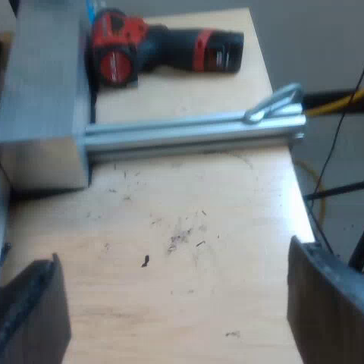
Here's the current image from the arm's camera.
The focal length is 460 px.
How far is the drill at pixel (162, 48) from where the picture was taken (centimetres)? 58.1 centimeters
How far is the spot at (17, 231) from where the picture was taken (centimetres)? 46.6 centimeters
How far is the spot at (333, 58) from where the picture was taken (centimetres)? 142.1 centimeters
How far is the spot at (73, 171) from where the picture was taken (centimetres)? 47.3 centimeters
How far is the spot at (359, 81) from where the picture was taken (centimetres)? 150.5 centimeters
